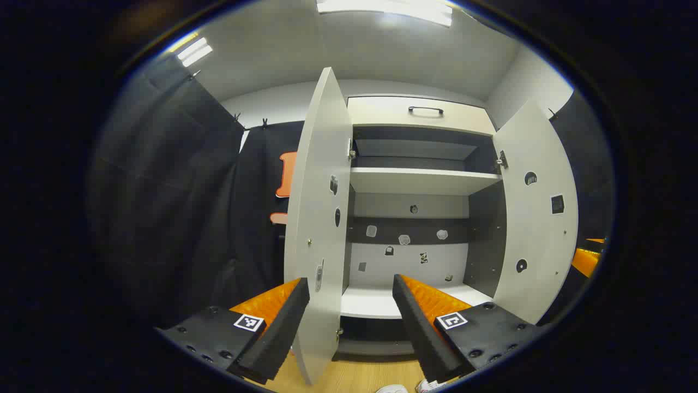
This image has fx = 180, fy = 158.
How far is the point at (372,258) to the shoe cabinet at (417,180)? Give it in centimeters. Just the number.
38.7
For this image, determine the depth of the shoe cabinet at (417,180). Give it in centimeters. Just the number.
52.0
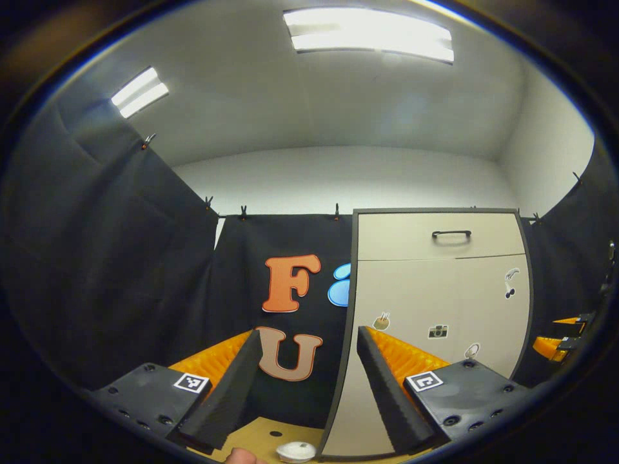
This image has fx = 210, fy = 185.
How far is the point at (300,288) to the cabinet at (444,290)? Give it in centimeters. Just the number.
61.5
For this image, determine the depth of the point at (251,87). Give it in centimeters. Just the number.
123.2
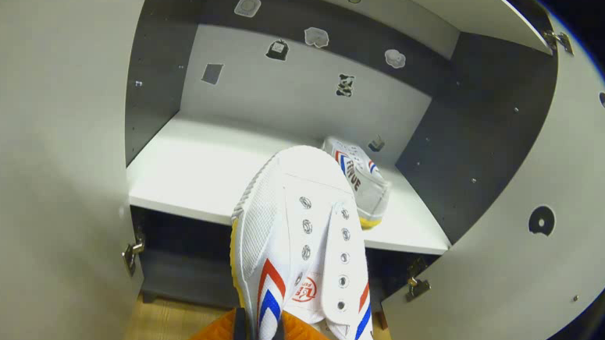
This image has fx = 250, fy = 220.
How far is the pale cabinet shelf at (194,173) to the open shoe cabinet at (304,87)? Give it in centimeters. Just the number.
28.6
For this image, determine the depth of the pale cabinet shelf at (194,173). Give it in centimeters. Just the number.
30.1
